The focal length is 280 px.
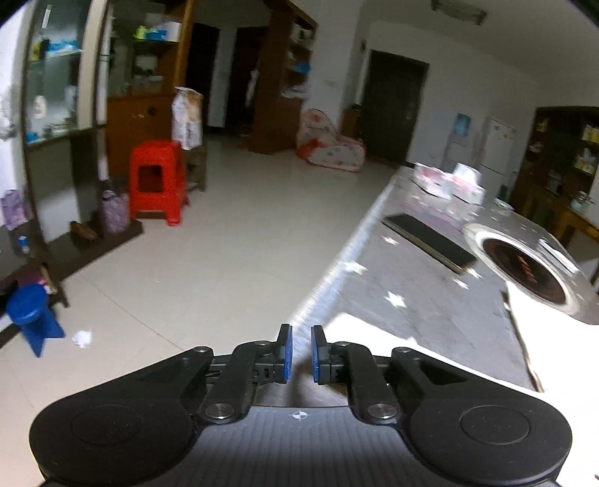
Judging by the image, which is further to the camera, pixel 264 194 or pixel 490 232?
pixel 264 194

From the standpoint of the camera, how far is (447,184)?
0.68 metres

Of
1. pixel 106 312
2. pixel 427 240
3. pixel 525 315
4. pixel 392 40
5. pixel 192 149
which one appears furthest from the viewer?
pixel 392 40

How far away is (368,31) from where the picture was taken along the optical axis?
339.2cm

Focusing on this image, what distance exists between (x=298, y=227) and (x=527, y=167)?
425.5 centimetres

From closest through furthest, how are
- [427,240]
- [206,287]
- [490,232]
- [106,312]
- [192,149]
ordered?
[427,240]
[490,232]
[106,312]
[206,287]
[192,149]

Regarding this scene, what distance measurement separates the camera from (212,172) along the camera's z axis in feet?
8.56

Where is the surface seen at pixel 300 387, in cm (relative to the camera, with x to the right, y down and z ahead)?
(-0.1, 8.5, 17.7)

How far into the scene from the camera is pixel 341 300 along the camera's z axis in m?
0.27

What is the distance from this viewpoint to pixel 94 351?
0.80 metres

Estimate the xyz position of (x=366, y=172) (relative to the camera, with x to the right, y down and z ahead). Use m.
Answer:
(0.880, -1.244, 3.575)

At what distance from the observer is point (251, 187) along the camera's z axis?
2395mm

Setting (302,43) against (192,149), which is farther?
(302,43)

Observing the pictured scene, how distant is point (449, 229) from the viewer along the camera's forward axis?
49.8 cm

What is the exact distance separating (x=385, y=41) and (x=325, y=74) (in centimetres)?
147.6

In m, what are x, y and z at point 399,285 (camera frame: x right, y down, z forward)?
(0.112, 0.025, 0.304)

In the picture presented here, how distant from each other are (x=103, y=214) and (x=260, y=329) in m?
1.04

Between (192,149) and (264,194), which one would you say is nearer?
(192,149)

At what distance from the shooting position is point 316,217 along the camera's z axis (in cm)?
207.6

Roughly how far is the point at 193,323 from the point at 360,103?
4.57 metres

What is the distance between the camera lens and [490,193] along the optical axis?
3.68m

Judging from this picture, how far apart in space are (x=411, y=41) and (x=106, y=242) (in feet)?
16.69

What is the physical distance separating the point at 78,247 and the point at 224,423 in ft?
5.23
